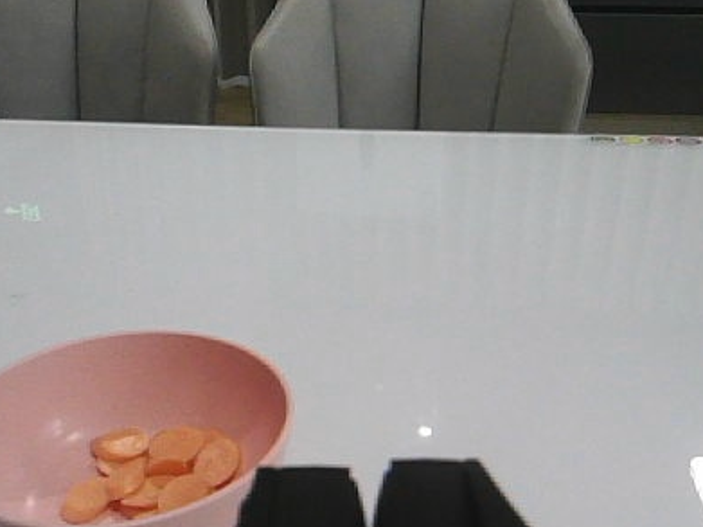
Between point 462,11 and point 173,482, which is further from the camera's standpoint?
point 462,11

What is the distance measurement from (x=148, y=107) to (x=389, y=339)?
0.905 metres

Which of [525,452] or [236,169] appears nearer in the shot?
[525,452]

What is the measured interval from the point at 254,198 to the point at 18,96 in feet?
2.512

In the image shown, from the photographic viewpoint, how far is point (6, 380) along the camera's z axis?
0.382 metres

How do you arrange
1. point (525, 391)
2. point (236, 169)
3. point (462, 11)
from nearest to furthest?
1. point (525, 391)
2. point (236, 169)
3. point (462, 11)

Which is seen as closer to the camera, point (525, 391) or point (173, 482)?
point (173, 482)

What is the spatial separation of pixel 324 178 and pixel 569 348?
324 millimetres

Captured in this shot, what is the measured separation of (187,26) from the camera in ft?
4.093

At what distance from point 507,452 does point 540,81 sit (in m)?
0.869

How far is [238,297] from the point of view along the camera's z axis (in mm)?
571

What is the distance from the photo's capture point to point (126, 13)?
4.292 ft

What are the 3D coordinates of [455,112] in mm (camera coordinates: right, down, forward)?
(151, -218, 1289)

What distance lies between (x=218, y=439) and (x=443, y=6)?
100.4cm

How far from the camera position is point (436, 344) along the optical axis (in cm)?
51.9

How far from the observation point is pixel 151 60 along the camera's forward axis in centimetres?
129.9

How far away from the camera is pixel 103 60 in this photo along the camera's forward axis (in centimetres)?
133.8

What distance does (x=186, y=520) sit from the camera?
305 millimetres

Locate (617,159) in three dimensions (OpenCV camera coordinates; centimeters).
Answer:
(24.6, -9.6, 82.4)

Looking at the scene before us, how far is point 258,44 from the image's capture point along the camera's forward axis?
4.028ft

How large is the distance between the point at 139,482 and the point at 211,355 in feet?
0.219

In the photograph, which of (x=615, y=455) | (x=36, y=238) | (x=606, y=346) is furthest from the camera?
(x=36, y=238)

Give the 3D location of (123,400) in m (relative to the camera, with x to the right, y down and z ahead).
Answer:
(-0.106, 0.063, 0.409)
